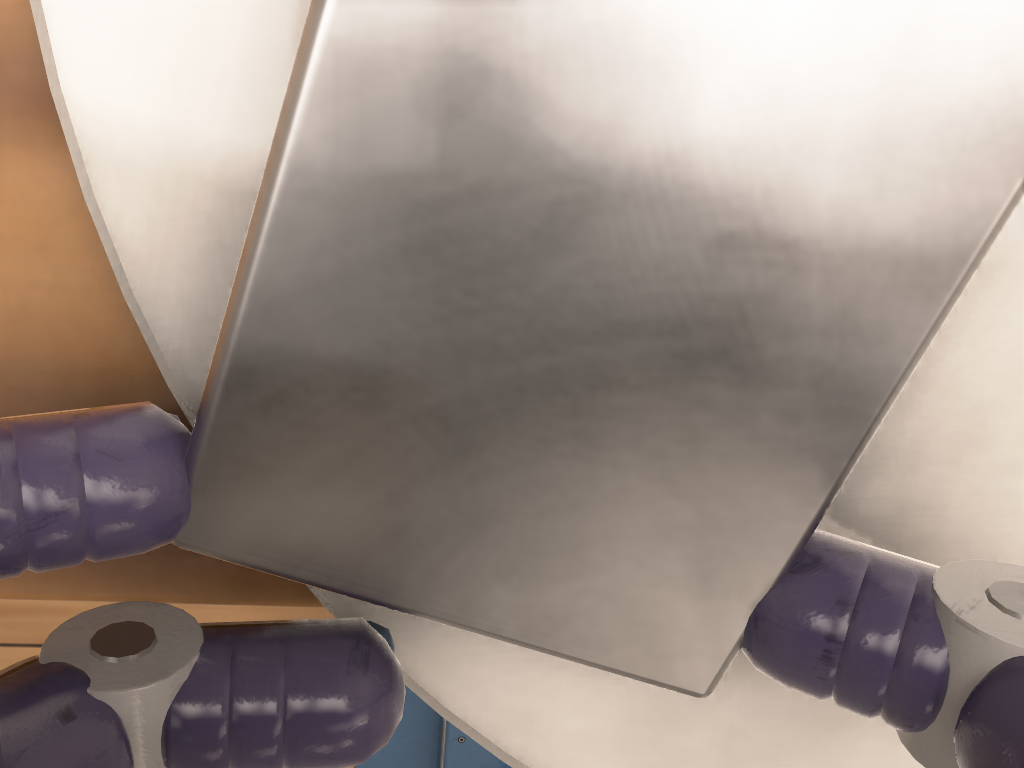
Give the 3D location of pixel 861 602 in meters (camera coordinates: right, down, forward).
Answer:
(0.037, 0.023, 0.105)

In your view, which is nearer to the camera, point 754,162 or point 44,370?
point 754,162

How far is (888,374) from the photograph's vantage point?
97 millimetres

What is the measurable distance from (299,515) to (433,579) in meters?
0.016

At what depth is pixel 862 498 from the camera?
129 millimetres

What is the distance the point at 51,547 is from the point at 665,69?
73 mm

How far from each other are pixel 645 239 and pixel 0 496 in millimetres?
65

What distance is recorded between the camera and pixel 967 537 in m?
0.130

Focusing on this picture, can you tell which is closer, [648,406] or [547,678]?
[648,406]

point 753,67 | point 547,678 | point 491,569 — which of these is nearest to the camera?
point 753,67

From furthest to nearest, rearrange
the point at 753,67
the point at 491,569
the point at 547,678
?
1. the point at 547,678
2. the point at 491,569
3. the point at 753,67

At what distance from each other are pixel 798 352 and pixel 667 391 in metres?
0.013

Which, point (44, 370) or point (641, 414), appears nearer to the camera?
point (641, 414)

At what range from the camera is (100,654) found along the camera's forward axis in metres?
0.100

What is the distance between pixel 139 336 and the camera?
0.394 ft

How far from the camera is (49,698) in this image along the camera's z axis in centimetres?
9.3

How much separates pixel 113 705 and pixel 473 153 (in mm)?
64

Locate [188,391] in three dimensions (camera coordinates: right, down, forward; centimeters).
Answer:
(-3.8, 0.1, 11.5)

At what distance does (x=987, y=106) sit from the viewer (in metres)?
0.085

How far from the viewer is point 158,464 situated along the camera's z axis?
0.099 metres

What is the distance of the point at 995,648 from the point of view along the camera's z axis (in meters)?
0.096

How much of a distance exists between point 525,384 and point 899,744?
0.258ft

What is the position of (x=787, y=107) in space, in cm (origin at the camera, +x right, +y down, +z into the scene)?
(2.4, -2.4, 8.5)
